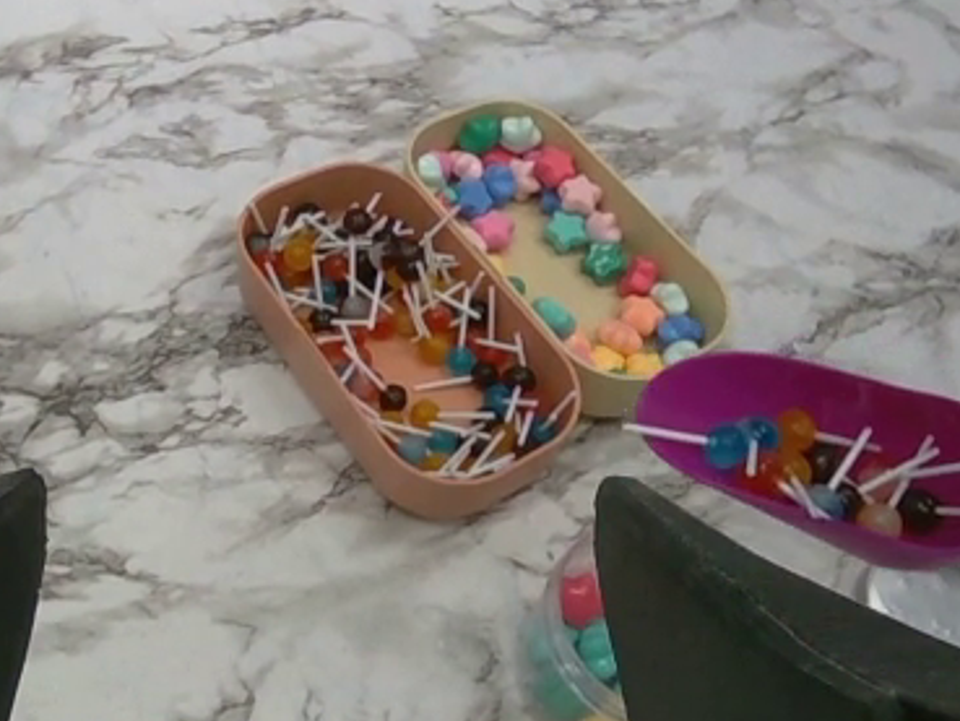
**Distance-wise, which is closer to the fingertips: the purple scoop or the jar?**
the purple scoop

